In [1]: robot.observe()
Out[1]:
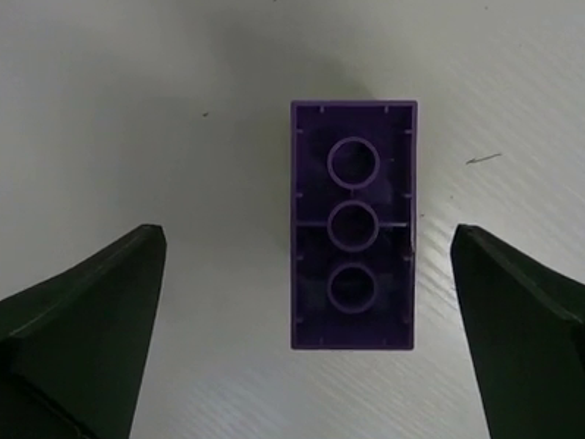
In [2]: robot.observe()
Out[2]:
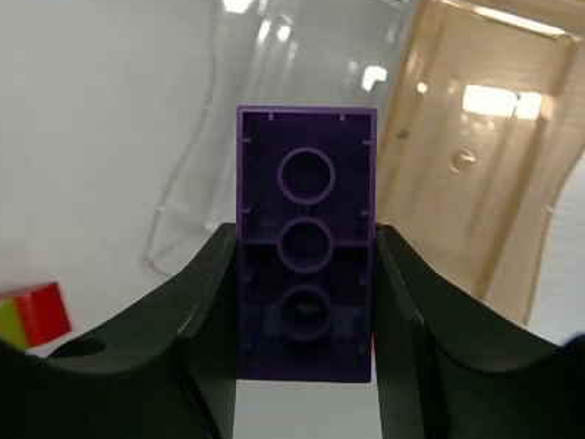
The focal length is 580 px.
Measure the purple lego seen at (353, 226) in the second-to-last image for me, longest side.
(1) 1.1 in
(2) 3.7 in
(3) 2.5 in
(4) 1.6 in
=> 3
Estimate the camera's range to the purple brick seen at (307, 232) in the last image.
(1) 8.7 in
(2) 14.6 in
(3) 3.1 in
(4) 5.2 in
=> 4
